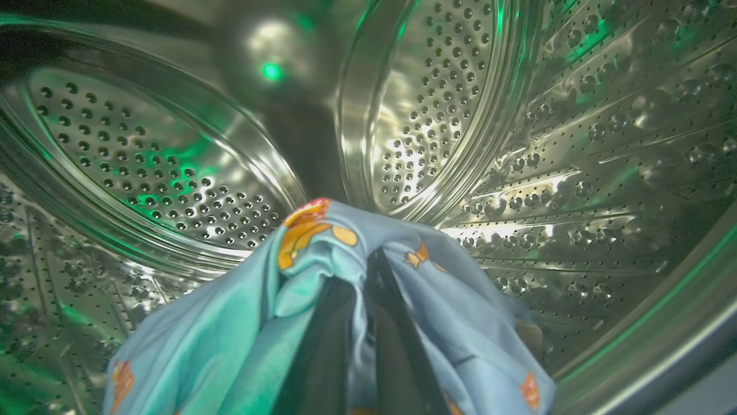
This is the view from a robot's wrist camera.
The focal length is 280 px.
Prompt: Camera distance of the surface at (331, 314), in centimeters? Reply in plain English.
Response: Along the camera's viewing axis, the surface at (331, 314) is 7 centimeters out.

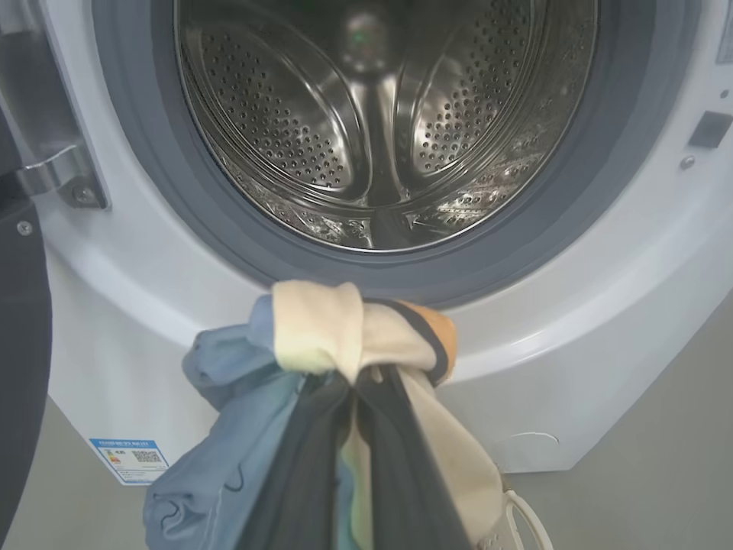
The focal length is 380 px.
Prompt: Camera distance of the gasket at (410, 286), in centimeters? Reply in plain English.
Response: Along the camera's viewing axis, the gasket at (410, 286) is 30 centimeters out.

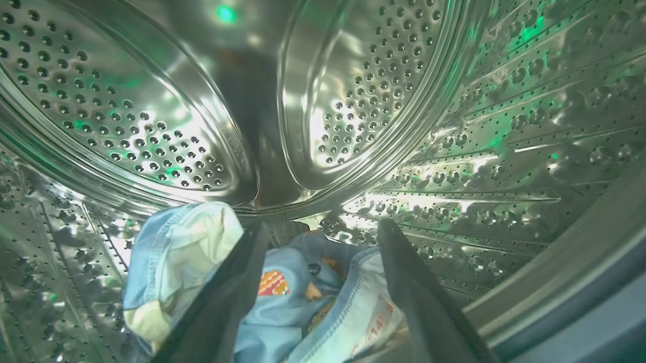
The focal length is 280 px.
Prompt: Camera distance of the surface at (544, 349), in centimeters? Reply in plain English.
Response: Along the camera's viewing axis, the surface at (544, 349) is 9 centimeters out.

